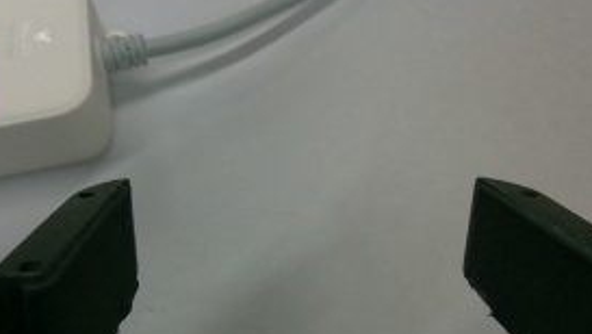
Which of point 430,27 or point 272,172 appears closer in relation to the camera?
point 272,172

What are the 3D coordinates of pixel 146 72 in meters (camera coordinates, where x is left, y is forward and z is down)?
(0.061, 0.190, -0.039)

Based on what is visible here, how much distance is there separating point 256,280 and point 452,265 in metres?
0.064

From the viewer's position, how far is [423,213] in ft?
0.545

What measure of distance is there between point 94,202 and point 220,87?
11.2 centimetres

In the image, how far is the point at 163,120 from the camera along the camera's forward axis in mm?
178

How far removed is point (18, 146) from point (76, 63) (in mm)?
33

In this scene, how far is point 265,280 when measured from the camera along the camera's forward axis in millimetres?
150

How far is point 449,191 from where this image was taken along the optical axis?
172 millimetres

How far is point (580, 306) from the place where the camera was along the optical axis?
72mm

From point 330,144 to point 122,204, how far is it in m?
0.102

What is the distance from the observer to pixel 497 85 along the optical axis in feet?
0.656

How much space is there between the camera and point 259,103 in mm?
185

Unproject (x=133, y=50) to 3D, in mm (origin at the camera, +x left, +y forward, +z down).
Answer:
(60, 170, -43)

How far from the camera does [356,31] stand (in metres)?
0.210

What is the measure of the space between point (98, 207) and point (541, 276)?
0.076m

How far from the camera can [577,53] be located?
21.4 cm

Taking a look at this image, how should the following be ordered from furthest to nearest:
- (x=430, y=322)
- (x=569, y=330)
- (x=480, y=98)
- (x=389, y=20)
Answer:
1. (x=389, y=20)
2. (x=480, y=98)
3. (x=430, y=322)
4. (x=569, y=330)

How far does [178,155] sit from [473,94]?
121 mm

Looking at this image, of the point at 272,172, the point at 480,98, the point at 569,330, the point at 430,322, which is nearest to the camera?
the point at 569,330

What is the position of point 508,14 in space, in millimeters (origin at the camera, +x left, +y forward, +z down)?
(-97, 224, -70)

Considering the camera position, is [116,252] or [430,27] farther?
[430,27]

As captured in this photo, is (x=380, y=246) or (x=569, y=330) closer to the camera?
(x=569, y=330)
